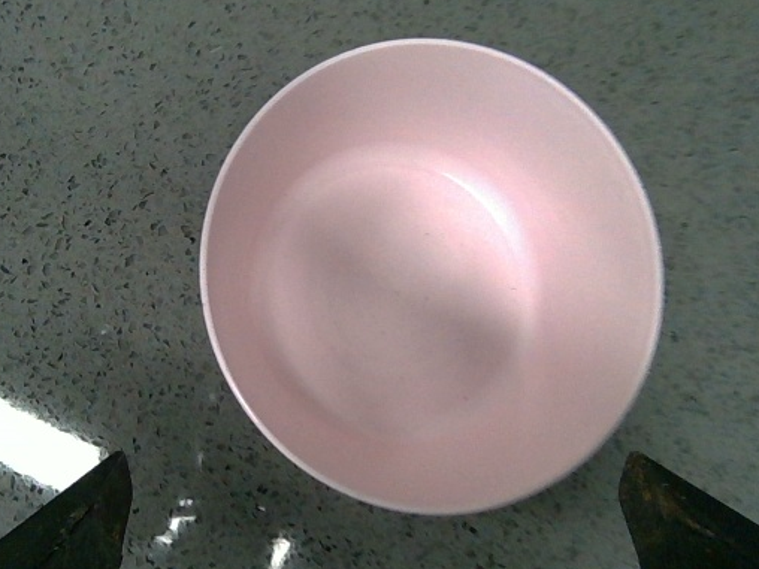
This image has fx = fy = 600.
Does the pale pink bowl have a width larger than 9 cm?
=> Yes
